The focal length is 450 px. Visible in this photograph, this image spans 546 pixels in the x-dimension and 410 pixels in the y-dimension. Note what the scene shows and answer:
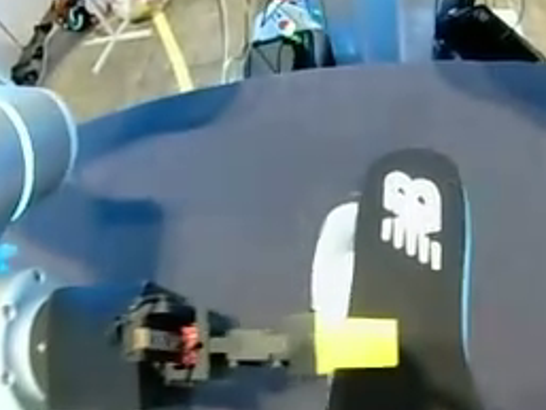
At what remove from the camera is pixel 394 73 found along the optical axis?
1.810ft

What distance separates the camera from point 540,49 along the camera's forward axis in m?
1.40

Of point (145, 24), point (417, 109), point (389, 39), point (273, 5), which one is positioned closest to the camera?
point (417, 109)

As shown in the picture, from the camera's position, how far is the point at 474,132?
484 millimetres

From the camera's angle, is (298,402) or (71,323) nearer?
(71,323)

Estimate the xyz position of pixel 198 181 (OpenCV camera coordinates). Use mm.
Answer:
(-93, -31, 557)

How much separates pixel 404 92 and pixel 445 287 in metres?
0.39

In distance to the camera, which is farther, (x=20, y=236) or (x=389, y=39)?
(x=389, y=39)

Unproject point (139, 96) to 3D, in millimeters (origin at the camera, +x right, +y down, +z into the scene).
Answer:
(-577, -472, 1818)

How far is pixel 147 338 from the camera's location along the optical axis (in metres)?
0.16

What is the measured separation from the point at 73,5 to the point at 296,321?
2653 millimetres

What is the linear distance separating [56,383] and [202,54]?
1790mm

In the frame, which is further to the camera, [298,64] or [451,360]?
[298,64]

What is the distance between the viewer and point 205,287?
1.616 feet

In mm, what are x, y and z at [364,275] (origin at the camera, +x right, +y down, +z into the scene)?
(45, 34, 216)

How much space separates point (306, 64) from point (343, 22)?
0.36m

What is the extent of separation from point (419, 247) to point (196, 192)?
1.237ft

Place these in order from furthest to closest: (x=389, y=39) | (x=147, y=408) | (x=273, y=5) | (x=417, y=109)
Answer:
(x=273, y=5) → (x=389, y=39) → (x=417, y=109) → (x=147, y=408)

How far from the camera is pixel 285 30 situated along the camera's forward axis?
121.4 centimetres

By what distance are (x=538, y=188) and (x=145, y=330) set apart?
439 millimetres

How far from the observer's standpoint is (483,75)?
0.52m

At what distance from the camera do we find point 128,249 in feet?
1.80

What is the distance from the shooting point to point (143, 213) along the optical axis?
0.56 meters
